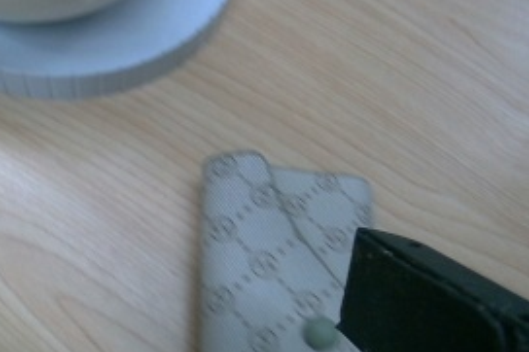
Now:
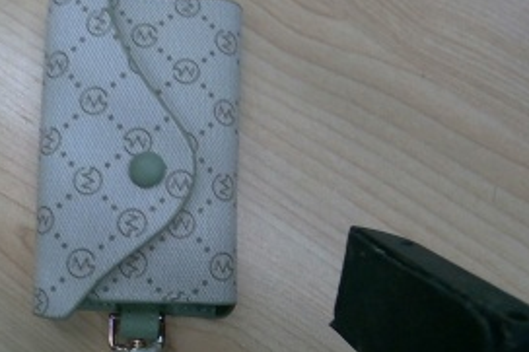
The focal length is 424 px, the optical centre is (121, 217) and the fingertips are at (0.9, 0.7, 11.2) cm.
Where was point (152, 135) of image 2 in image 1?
[322, 300]
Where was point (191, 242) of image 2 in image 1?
out of view
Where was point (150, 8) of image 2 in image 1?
[296, 182]
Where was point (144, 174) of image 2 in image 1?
[321, 338]
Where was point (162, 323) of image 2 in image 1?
out of view
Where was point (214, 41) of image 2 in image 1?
[355, 213]
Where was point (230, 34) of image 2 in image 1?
[366, 206]
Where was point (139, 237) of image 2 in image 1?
out of view
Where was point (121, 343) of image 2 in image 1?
out of view
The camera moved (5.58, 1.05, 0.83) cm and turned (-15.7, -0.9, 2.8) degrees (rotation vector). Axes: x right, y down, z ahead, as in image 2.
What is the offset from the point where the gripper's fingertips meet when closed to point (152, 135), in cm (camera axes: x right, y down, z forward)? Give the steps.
In image 1: (322, 300)
Lens distortion: small
Without the rotation = (322, 300) rotated by (15.7, 0.9, -2.8) degrees = (329, 173)
Disparity in x = 329 - 152 = 177 px
Pixels from centre = 329 - 121 = 208 px
Depth = (focal length × move right - pixels from centre × move ahead) / disparity = (424 × 5.58 - 208 × 0.83) / 177 = (2365.92 - 172.64) / 177 = 2193.28 / 177 = 12.4 cm
Right of the camera = (x - centre x) × depth / focal length = (152 - 121) × 12.4 / 424 = 0.9 cm
Down from the camera = (y - centre y) × depth / focal length = (135 - 217) × 12.4 / 424 = -2.4 cm
Offset = (right, down, depth) - fingertips = (0.9, -2.4, 12.4) - (0.9, 0.7, 11.2) = (0.0, -3.1, 1.2) cm
Between the fingers? no
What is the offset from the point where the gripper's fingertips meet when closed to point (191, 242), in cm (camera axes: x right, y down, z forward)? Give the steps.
In image 1: out of view, so can't triangulate
Depth ≈ 12.6 cm
Right of the camera = (x - centre x) × depth / focal length = (191 - 121) × 12.6 / 424 = 2.1 cm
Down from the camera = (y - centre y) × depth / focal length = (242 - 217) × 12.6 / 424 = 0.7 cm
Offset = (right, down, depth) - fingertips = (2.1, 0.7, 12.6) - (0.9, 0.7, 11.2) = (1.2, 0.0, 1.4) cm
Between the fingers? maybe
